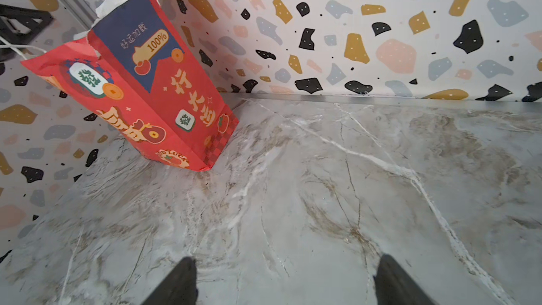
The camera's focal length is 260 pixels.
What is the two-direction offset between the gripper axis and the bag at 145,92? 198 millimeters to the left, 39 millimeters down
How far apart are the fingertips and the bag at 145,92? 340 millimeters
